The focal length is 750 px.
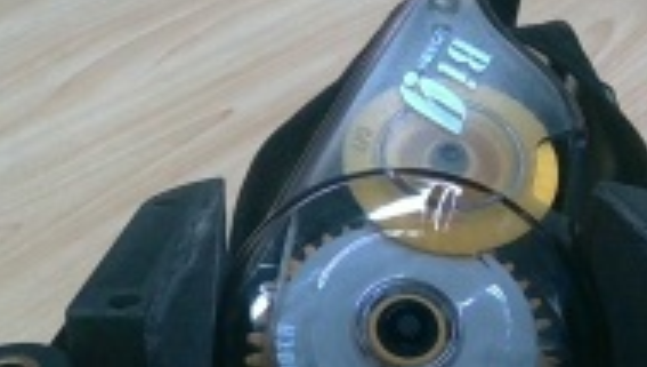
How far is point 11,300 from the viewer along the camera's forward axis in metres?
0.24

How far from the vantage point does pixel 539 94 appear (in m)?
0.11

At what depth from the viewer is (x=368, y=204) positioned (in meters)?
0.10

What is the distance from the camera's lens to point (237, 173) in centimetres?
27.9

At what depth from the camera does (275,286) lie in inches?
3.74

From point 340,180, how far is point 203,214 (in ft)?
0.06

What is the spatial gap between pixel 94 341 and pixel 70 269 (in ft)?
0.62

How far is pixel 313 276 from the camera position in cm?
9.4

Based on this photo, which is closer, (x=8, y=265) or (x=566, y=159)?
(x=566, y=159)

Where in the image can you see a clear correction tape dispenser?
(409, 320)

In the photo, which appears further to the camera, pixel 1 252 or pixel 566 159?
pixel 1 252

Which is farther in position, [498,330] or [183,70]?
[183,70]

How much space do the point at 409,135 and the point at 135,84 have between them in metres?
0.23

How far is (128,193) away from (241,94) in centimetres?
6.6

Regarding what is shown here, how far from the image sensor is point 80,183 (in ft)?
0.91

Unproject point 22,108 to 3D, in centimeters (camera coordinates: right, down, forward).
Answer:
(-12.4, -3.1, 31.0)

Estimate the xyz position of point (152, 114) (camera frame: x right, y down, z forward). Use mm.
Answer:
(-69, -27, 305)

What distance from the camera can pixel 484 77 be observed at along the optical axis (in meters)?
0.11

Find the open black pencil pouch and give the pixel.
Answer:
(539, 46)
